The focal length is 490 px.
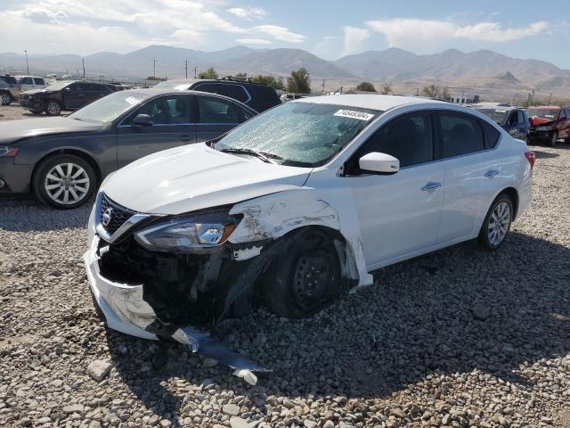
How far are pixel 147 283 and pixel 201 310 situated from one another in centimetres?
39

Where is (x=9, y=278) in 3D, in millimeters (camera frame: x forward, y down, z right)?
(4203, 555, -2371)

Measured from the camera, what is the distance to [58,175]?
20.7ft

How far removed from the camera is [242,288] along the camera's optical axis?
314 cm

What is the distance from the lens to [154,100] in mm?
7105

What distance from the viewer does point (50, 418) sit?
2.60m

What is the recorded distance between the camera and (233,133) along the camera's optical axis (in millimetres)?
4707

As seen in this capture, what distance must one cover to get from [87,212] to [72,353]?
138 inches

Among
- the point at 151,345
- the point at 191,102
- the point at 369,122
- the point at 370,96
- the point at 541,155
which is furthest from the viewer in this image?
the point at 541,155

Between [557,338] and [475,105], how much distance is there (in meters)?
15.2

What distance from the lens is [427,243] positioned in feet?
14.7

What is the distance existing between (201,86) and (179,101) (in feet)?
9.69

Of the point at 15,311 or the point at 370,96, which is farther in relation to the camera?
the point at 370,96

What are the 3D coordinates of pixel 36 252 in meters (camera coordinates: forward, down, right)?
(4.84, 0.38, -2.46)

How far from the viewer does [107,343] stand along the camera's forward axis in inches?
129

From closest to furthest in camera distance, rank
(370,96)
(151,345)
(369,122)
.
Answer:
(151,345), (369,122), (370,96)

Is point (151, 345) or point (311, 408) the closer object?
point (311, 408)

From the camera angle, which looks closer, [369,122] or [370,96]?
[369,122]

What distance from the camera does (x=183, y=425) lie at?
8.53 feet

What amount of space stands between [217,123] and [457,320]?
497cm

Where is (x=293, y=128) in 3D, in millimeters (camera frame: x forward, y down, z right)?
(4230, -736, 73)

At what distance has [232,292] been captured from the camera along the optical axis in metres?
3.09

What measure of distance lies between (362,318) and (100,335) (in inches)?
76.5
